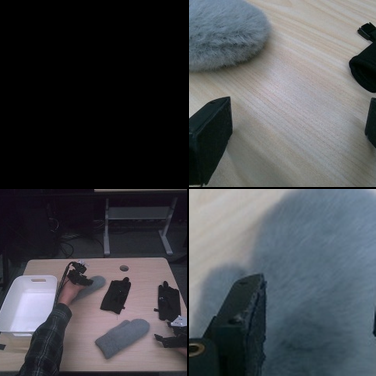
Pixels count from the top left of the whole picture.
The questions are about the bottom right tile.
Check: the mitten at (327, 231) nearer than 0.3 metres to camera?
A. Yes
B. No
A. Yes

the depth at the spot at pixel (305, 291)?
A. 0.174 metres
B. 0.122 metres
A. 0.174 metres

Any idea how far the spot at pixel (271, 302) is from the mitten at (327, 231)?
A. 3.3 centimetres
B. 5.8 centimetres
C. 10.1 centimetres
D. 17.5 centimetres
B. 5.8 centimetres

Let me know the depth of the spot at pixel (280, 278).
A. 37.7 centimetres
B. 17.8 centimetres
B. 17.8 centimetres

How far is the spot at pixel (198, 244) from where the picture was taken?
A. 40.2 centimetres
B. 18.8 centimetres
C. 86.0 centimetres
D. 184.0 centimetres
B. 18.8 centimetres

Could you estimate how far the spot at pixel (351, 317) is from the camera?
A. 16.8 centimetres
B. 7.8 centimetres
A. 16.8 centimetres

